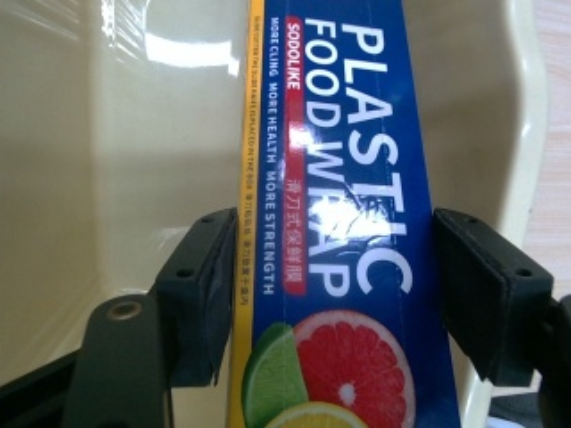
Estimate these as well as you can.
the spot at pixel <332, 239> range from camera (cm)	8.9
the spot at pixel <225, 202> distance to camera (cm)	24.7
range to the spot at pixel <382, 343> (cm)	8.3
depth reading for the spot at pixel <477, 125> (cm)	11.2
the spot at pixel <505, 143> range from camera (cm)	10.2
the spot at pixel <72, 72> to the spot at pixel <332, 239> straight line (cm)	17.2
